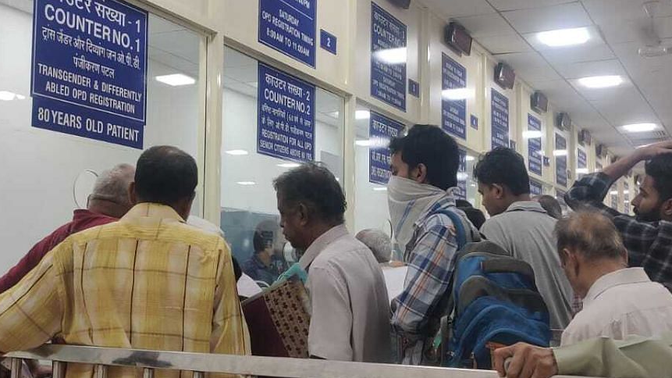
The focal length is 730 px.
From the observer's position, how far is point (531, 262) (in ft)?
8.18

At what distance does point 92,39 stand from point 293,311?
56.7 inches

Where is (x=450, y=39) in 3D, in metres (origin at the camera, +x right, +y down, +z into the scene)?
(0.96, -1.26, 6.11)

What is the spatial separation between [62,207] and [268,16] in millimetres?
1461

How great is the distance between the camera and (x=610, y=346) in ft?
4.26

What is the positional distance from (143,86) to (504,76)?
204 inches

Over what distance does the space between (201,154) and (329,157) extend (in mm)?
1322

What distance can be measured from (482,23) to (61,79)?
174 inches

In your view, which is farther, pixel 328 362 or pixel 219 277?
pixel 219 277

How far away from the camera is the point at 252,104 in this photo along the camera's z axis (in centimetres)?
381

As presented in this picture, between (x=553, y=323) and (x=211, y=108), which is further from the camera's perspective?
(x=211, y=108)

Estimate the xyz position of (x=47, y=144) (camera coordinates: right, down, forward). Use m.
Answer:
(-1.11, -0.17, 2.80)

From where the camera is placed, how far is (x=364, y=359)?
6.36 feet

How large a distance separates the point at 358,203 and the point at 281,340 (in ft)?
10.1

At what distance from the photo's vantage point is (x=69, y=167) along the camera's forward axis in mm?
3046

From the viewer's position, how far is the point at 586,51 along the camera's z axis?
6.87 m

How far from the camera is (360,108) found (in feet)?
16.0

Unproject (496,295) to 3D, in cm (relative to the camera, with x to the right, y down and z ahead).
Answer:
(38, 25, 170)

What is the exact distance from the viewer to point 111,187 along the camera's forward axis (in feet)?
8.25

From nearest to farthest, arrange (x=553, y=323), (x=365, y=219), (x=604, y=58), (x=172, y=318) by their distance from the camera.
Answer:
(x=172, y=318) → (x=553, y=323) → (x=365, y=219) → (x=604, y=58)

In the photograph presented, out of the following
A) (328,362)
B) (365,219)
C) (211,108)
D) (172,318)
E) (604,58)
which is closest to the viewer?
(328,362)

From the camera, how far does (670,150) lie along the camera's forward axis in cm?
251

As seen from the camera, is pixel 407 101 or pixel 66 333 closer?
pixel 66 333
